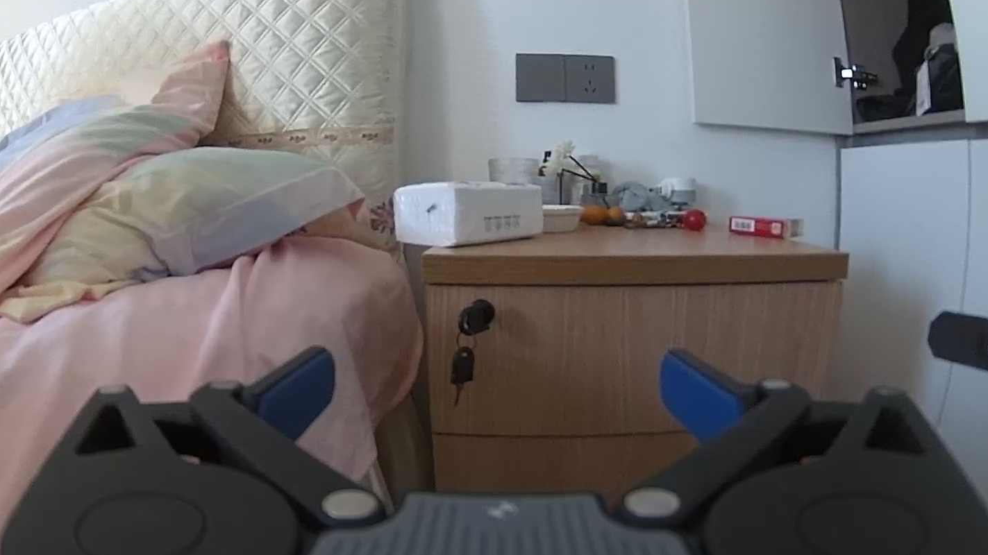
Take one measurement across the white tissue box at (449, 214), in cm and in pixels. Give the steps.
Physical span: about 15.7 cm
Endpoints: (394, 214), (543, 214)
Span in pixels = 543 - 394 = 149 px
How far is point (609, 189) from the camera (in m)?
0.863
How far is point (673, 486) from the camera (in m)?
0.063
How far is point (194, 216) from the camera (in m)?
0.390
